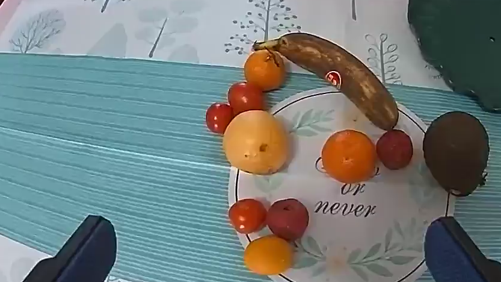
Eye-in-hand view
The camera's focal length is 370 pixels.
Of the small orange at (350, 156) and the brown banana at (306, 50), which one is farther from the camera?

Probably the brown banana.

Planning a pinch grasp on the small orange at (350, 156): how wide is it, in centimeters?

Looks like 4.6 cm.

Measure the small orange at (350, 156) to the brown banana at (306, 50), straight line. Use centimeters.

The distance is about 11.9 cm.

